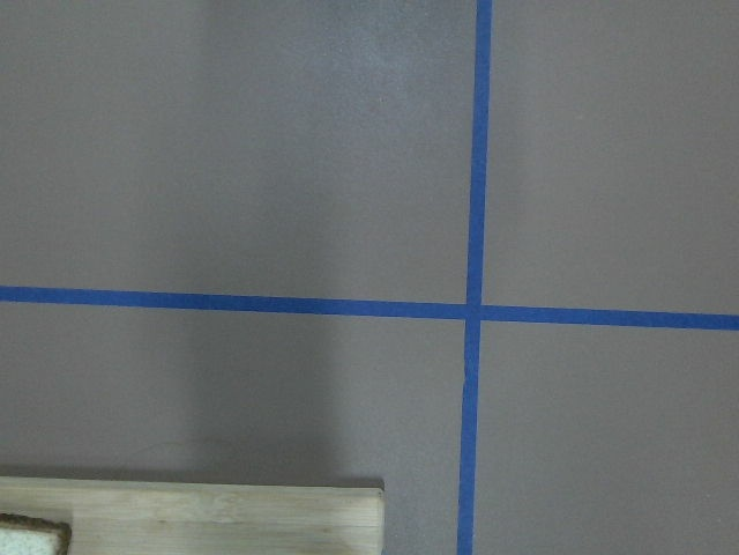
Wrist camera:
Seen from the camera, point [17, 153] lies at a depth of 35.1 centimeters.
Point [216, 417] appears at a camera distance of 34.6 centimeters.
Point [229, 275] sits 34.7 centimeters from the camera.
